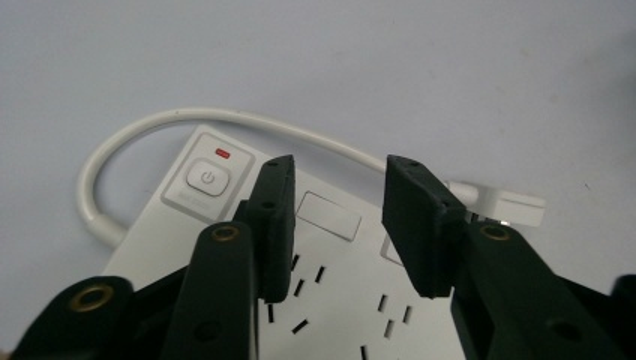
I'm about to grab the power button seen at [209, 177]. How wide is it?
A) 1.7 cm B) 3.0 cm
A
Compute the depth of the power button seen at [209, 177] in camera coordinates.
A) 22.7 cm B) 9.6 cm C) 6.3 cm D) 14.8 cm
D
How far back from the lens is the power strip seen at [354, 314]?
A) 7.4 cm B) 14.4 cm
B
